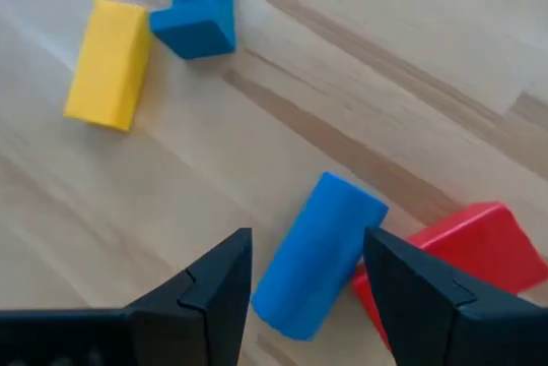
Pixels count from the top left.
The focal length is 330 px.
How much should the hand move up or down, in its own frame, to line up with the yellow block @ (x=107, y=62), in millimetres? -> up: 55
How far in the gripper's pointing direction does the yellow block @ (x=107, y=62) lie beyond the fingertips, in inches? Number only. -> 3.0
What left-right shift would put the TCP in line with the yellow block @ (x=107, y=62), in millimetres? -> left: 97
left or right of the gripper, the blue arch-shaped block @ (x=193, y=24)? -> left
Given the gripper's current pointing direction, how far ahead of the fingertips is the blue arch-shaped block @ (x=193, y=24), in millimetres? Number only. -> 61
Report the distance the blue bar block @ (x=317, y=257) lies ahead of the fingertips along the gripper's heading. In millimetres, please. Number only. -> 12
